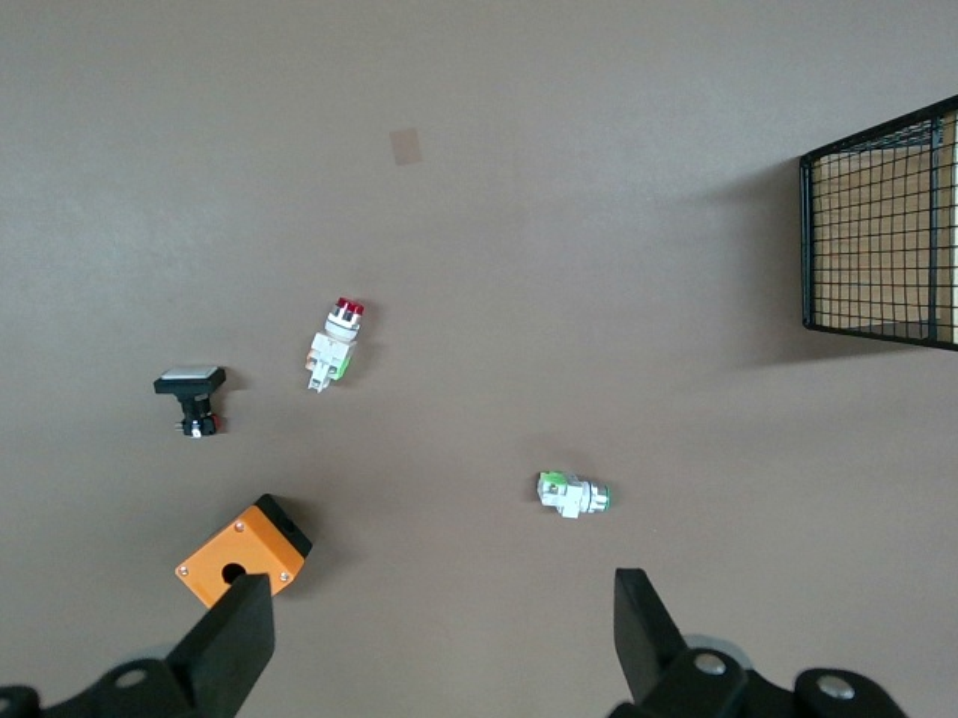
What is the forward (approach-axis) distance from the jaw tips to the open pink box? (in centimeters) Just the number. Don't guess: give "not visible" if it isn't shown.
not visible

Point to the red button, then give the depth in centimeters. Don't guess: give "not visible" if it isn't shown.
334,343, 50.2 cm

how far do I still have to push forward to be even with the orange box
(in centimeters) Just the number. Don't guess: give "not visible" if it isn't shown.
31.4

